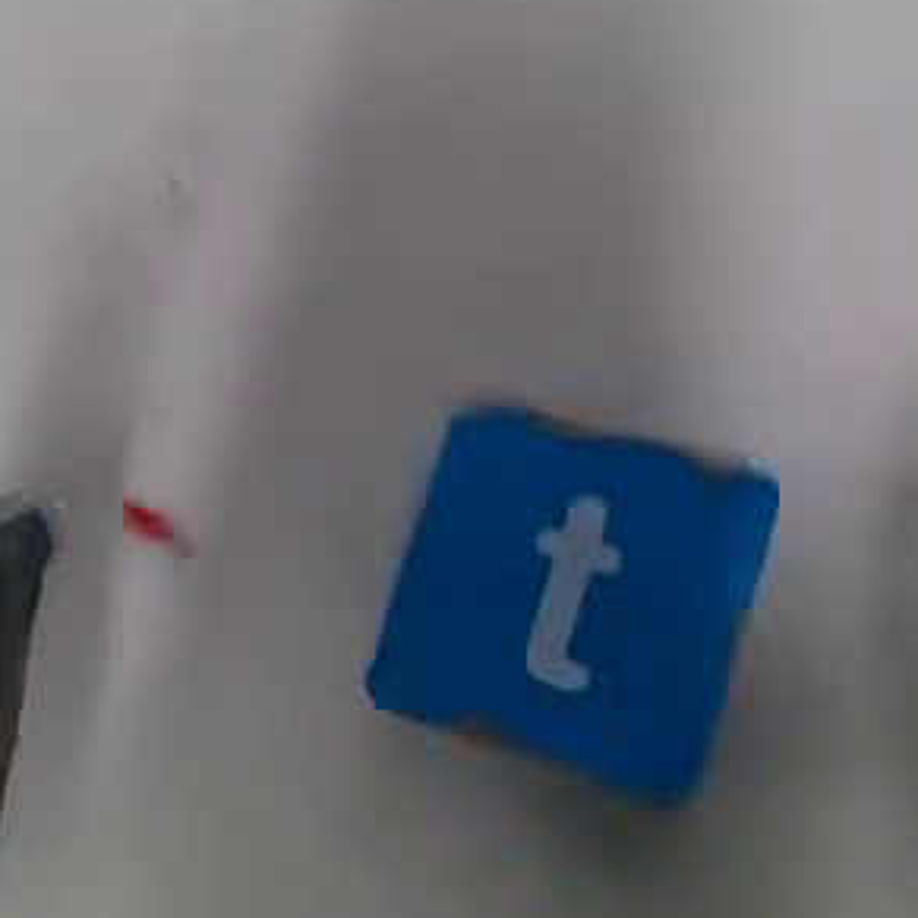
Find the distance between the blue block and the camera. Tell me briefly.
It's 4.5 inches away.
Width across the blue block, please. Tell me briefly.
My estimate is 1.2 inches.
